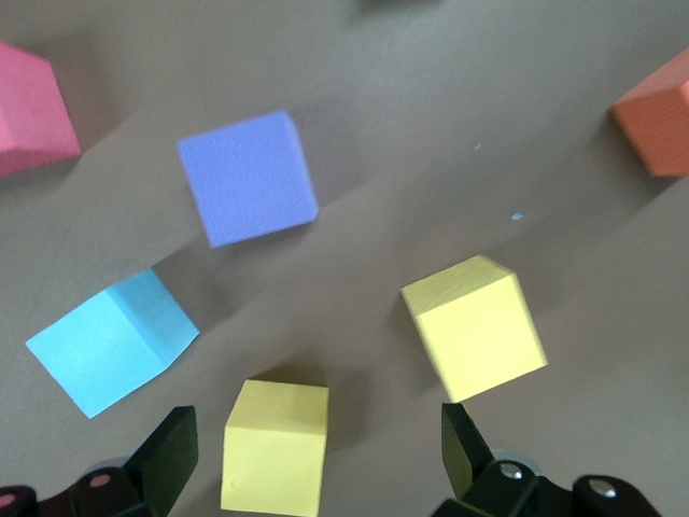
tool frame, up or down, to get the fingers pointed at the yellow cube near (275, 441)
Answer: down
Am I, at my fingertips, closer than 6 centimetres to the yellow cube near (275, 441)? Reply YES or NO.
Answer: NO
